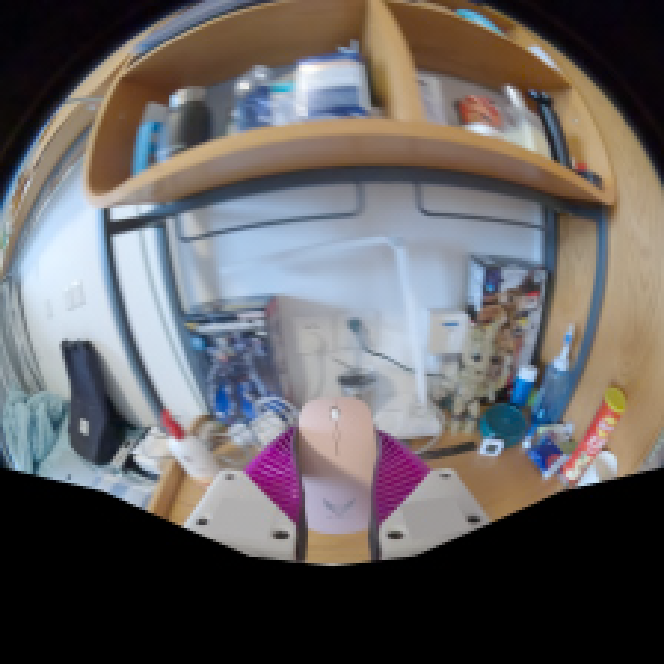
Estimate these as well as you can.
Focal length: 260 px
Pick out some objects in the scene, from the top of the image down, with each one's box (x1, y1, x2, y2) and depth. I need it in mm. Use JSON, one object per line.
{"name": "white desk lamp", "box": [219, 237, 442, 439], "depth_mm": 558}
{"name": "robot model kit box", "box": [468, 255, 548, 385], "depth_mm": 441}
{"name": "robot model kit box", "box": [187, 296, 290, 427], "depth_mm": 503}
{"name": "blue bottle", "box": [510, 365, 537, 409], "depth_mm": 482}
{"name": "teal round container", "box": [480, 403, 528, 448], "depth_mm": 503}
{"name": "white bottle with red cap", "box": [163, 409, 222, 486], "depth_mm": 378}

